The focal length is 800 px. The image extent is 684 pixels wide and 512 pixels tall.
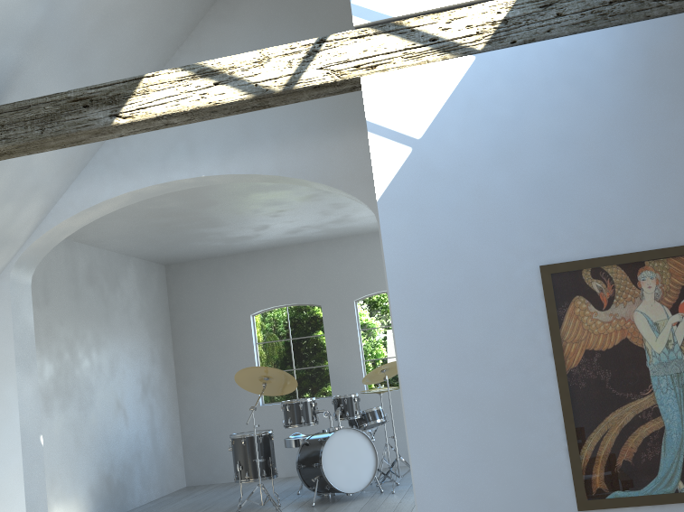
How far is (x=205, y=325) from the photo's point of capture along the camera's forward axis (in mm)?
10548

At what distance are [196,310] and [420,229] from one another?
736cm

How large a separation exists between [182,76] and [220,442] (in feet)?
23.6

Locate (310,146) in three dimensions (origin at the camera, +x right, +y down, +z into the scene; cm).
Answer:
(-20, -70, 514)

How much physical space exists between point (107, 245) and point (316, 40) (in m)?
5.66

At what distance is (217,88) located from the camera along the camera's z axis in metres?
3.94

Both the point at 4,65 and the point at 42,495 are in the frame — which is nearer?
the point at 4,65

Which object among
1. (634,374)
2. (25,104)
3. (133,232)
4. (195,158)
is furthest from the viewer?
(133,232)

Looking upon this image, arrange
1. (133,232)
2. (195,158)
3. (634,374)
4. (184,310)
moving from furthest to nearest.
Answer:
1. (184,310)
2. (133,232)
3. (195,158)
4. (634,374)

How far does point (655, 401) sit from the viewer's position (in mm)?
3371

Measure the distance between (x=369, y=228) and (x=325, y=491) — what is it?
3387 millimetres

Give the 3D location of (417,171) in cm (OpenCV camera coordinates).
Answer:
(35, -39, 368)

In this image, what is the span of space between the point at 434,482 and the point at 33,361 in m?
3.32

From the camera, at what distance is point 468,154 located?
3.65 metres

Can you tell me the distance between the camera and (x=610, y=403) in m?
3.40

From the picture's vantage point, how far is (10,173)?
4829 mm

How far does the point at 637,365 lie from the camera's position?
340cm

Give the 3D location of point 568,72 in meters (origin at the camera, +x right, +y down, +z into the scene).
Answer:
(1.00, -0.81, 3.61)

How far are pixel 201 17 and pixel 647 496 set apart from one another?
3.96m

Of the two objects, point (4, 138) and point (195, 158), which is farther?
point (195, 158)

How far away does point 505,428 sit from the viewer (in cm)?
347

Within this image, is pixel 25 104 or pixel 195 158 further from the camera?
pixel 195 158

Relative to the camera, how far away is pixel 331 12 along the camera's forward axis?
522cm
